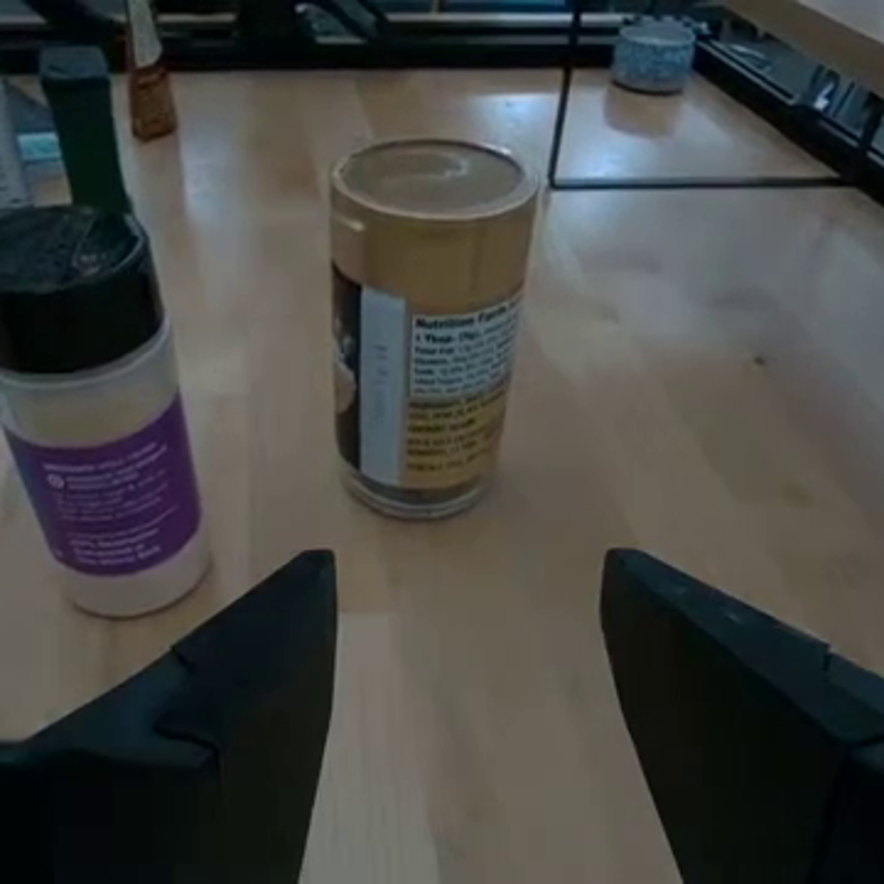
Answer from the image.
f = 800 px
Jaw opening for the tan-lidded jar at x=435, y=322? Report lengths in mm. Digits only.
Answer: 55
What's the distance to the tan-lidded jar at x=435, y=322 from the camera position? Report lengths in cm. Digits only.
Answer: 22.4
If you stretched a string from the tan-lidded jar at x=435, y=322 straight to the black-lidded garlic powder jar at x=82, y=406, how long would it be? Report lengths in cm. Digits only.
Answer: 9.6
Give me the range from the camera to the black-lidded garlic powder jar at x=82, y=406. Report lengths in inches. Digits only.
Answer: 7.4
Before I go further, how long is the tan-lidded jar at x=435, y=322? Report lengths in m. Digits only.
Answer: 0.121
